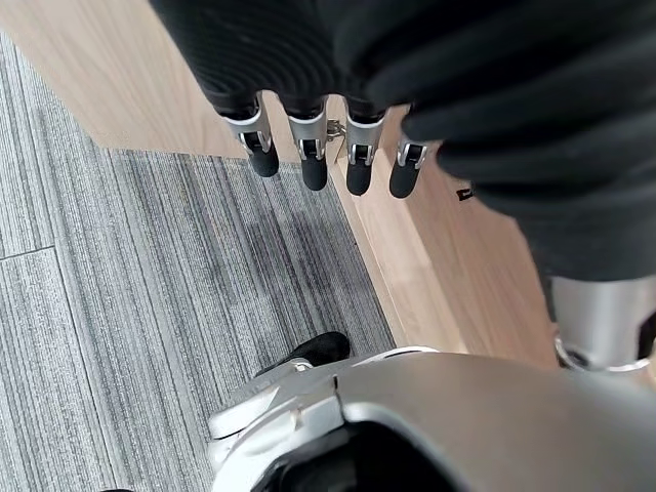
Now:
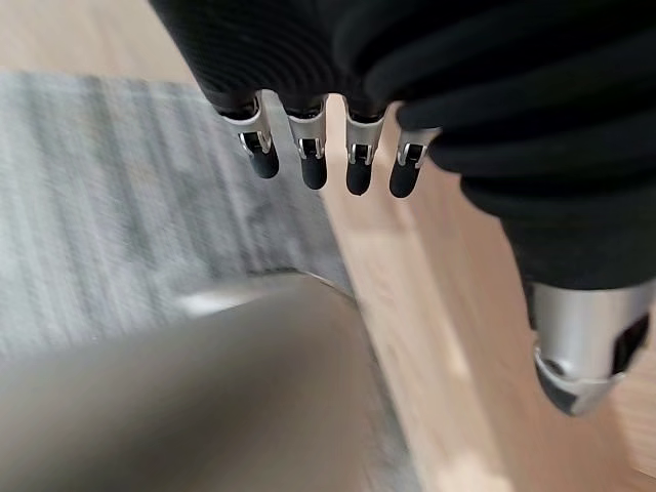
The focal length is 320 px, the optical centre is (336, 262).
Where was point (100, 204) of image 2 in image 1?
[190, 252]
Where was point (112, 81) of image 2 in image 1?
[198, 158]
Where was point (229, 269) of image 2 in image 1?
[286, 300]
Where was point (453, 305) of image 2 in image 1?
[464, 327]
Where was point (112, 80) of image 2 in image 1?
[197, 157]
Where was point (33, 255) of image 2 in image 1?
[140, 292]
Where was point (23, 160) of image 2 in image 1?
[131, 219]
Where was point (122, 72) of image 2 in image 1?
[210, 154]
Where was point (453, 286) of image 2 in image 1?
[463, 312]
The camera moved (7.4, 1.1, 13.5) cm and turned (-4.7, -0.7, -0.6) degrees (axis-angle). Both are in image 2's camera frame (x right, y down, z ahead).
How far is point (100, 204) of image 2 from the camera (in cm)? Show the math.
In image 1: (190, 252)
Lens distortion: small
With the camera's turn undone = (190, 252) rotated by (4.7, 0.7, 0.6) degrees = (194, 224)
Disparity in x = 194 - 100 = 94 px
Pixels from centre = 194 - 336 = -142 px
Depth = (focal length * move right - pixels from centre * move ahead) / disparity = (320 * 7.4 - (-142) * 13.5) / 94 = (2368 - (-1917)) / 94 = 4285 / 94 = 45.6 cm
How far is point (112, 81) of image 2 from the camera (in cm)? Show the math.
In image 1: (198, 158)
Lens distortion: small
With the camera's turn undone = (198, 158) rotated by (4.7, 0.7, 0.6) degrees = (200, 127)
Disparity in x = 200 - 112 = 88 px
Pixels from centre = 200 - 336 = -136 px
Depth = (focal length * move right - pixels from centre * move ahead) / disparity = (320 * 7.4 - (-136) * 13.5) / 88 = (2368 - (-1836)) / 88 = 4204 / 88 = 47.8 cm
